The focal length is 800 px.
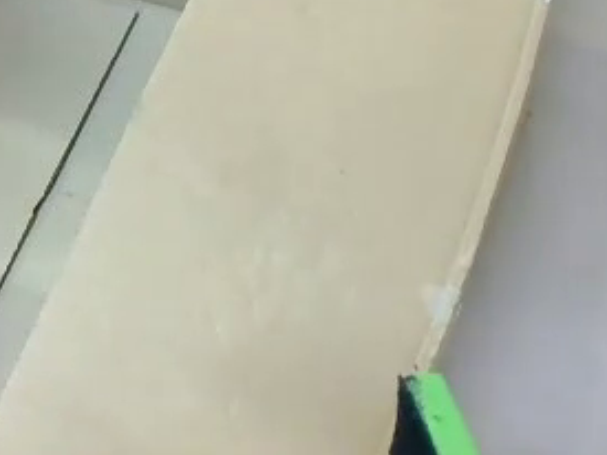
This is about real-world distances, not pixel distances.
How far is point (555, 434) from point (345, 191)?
15.6 centimetres

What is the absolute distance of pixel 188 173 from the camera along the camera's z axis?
246 mm

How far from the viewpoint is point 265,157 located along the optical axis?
0.249m

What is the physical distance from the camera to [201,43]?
0.836 ft

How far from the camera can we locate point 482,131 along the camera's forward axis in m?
0.259

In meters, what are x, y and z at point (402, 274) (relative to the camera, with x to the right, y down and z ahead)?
(0.031, 0.014, 0.245)

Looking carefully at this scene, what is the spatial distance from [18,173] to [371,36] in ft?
0.784

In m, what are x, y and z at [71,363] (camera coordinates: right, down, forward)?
(-0.068, 0.041, 0.231)

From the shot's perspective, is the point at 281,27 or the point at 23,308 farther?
the point at 23,308

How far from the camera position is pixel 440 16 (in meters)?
0.267

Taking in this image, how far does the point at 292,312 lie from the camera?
0.239 m

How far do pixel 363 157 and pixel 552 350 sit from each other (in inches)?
5.65

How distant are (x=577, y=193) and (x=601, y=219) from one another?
1.7cm

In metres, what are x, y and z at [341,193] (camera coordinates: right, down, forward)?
(0.012, -0.010, 0.249)

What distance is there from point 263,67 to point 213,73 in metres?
0.017

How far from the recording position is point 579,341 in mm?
334

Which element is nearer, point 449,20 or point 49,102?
point 449,20

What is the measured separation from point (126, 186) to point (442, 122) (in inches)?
4.05

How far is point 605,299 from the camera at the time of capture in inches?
13.21

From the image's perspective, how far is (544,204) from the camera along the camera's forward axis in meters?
0.356

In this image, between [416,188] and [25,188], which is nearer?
[416,188]
